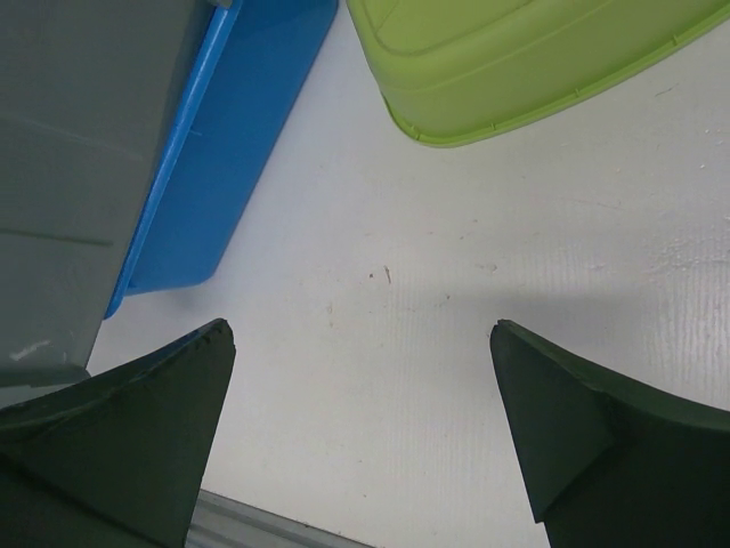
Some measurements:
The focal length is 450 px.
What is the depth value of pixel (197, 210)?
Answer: 40.4 cm
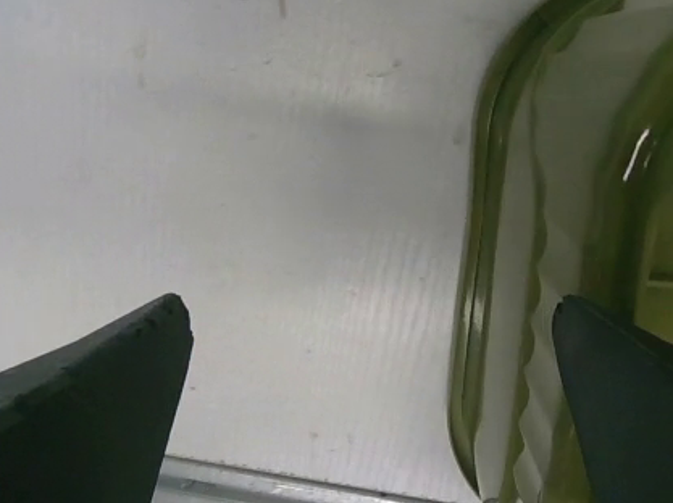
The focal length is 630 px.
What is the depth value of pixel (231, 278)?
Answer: 30.8 cm
